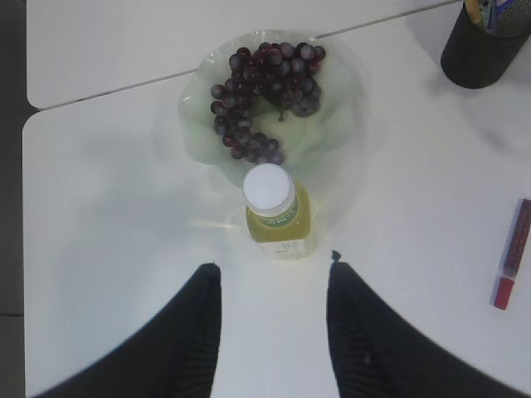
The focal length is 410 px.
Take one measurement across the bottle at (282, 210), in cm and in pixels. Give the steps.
Real size ≈ 5.9 cm
Edges: (247, 215), (309, 207)
Size in the image = sqrt((309 - 247)^2 + (215 - 207)^2) = 63 px
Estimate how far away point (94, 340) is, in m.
0.51
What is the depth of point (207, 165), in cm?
55.9
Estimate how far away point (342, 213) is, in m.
0.51
